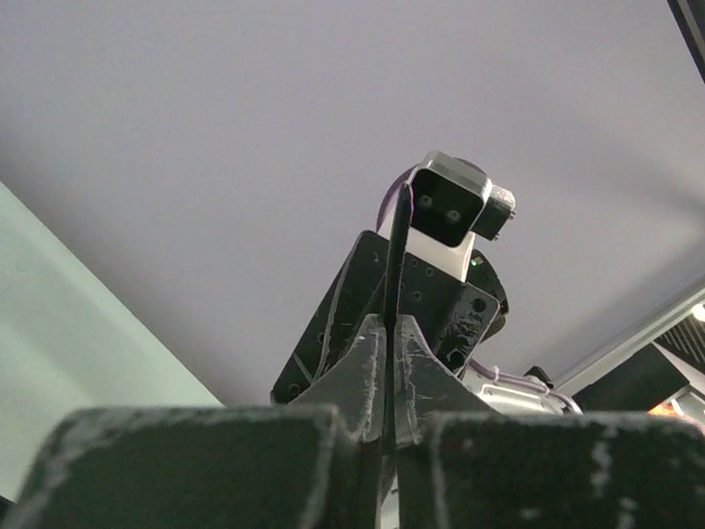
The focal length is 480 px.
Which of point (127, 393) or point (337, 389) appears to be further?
point (127, 393)

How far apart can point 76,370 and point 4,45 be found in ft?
1.491

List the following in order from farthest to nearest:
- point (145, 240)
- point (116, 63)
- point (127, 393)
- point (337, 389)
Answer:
1. point (145, 240)
2. point (116, 63)
3. point (127, 393)
4. point (337, 389)

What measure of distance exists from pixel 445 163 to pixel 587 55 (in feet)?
1.936

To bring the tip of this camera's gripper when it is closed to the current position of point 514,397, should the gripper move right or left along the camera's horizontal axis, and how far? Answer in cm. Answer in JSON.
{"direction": "right", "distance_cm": 14.7}

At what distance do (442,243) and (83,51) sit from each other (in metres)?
0.645

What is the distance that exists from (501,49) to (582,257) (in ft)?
1.198

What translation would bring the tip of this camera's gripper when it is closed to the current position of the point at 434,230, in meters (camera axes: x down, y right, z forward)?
(-0.039, 0.036, 0.128)

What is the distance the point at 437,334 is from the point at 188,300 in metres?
0.612

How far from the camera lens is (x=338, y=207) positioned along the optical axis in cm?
74.6

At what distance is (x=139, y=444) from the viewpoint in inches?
1.36

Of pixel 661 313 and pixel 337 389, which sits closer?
pixel 337 389

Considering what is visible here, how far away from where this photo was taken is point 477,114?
0.711 meters

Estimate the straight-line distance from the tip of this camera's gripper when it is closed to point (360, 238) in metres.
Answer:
0.106

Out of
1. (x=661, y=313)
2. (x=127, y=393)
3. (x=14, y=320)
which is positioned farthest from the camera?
(x=661, y=313)

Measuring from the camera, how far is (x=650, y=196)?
29.58 inches

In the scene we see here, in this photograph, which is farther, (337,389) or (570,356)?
(570,356)

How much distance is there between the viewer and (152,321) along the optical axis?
77.8cm

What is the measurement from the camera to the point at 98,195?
729 millimetres

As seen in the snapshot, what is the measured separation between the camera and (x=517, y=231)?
2.505 ft

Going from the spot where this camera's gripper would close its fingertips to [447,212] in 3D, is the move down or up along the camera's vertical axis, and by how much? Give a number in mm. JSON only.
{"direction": "up", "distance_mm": 49}

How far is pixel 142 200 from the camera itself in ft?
2.405

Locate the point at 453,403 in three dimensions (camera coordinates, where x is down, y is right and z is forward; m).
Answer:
(0.024, 0.017, 0.080)

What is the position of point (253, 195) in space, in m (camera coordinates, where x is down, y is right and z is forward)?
(-0.105, -0.147, 0.737)

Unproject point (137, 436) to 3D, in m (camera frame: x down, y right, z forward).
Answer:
(0.012, -0.015, 0.035)

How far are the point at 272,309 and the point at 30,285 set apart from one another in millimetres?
319

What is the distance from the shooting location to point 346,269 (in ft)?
0.796
